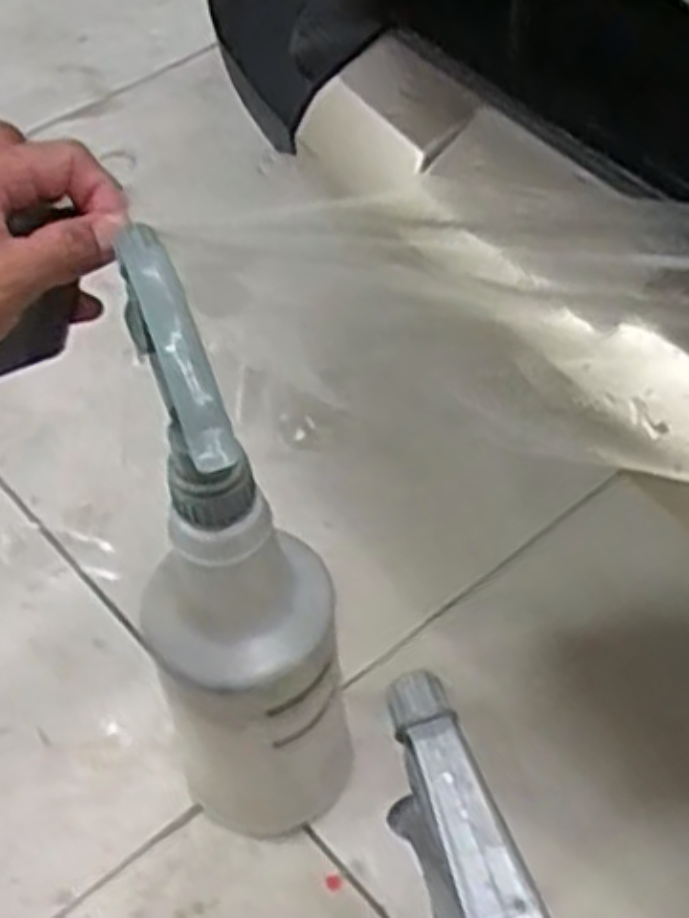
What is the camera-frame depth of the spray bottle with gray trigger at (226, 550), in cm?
51.9
